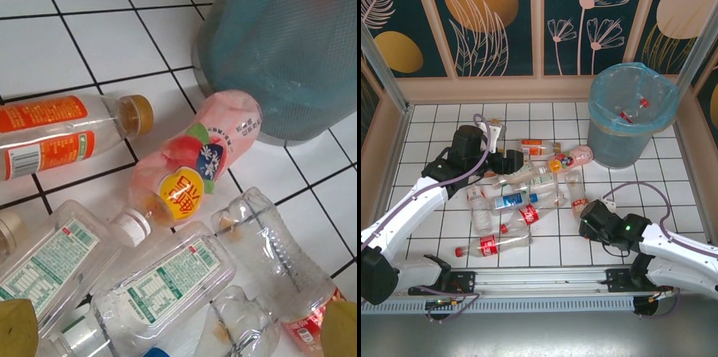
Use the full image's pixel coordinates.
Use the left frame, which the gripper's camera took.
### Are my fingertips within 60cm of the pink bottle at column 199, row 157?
Yes

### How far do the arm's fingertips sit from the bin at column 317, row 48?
30.9cm

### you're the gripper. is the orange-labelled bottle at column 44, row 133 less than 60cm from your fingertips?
Yes

